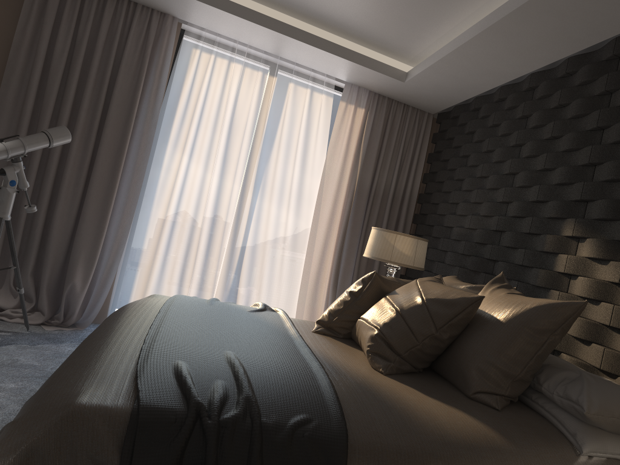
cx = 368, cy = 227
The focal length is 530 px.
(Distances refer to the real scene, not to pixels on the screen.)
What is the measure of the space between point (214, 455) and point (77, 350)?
0.86m

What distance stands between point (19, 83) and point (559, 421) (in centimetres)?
409

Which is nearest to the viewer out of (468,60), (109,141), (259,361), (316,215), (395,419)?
(395,419)

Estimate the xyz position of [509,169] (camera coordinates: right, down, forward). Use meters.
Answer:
(0.95, -0.39, 3.60)

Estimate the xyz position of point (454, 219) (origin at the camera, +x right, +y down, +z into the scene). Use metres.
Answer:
(0.69, -0.06, 4.27)

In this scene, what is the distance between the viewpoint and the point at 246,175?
15.0 ft

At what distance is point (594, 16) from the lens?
8.88 feet

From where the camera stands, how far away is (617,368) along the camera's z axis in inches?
91.9

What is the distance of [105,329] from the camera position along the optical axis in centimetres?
209

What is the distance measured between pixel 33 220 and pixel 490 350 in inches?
135

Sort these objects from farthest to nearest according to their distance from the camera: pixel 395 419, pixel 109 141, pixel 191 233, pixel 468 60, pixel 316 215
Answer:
1. pixel 316 215
2. pixel 191 233
3. pixel 109 141
4. pixel 468 60
5. pixel 395 419

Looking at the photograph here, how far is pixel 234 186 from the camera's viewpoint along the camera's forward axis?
4.57 m

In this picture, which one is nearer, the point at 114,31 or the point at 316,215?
the point at 114,31

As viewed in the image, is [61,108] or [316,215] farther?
[316,215]

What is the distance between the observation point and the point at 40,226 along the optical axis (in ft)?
12.6

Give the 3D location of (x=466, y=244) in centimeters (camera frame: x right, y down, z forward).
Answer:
(72, 13, 394)

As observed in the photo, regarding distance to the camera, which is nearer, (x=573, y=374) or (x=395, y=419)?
(x=395, y=419)

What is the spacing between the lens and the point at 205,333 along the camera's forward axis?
2036 mm

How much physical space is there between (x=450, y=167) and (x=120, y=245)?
8.95 ft

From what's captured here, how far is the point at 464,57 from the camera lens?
364cm

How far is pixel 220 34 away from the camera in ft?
14.5

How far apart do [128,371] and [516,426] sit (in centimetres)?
128

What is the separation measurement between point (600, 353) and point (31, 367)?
3.01 meters
